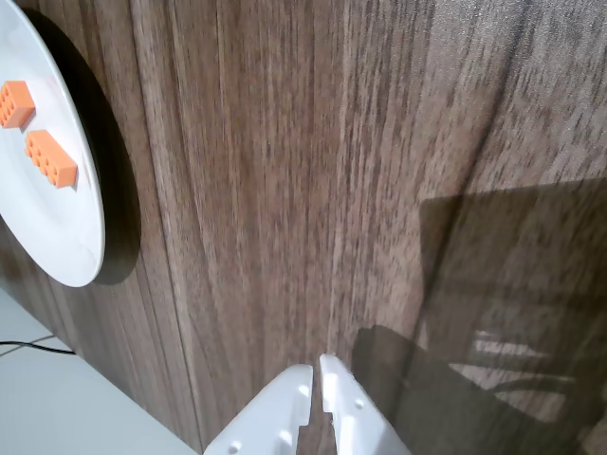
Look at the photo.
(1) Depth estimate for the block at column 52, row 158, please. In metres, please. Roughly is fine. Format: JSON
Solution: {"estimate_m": 0.20}
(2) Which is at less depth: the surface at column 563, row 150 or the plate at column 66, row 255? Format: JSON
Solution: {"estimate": "surface at column 563, row 150"}
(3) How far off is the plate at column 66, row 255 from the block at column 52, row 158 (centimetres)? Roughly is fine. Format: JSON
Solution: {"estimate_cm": 8}
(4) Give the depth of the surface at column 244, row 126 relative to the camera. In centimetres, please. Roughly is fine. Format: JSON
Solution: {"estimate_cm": 13}
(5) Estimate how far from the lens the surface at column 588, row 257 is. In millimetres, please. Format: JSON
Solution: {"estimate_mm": 83}
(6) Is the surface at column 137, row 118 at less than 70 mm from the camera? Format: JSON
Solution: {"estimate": false}
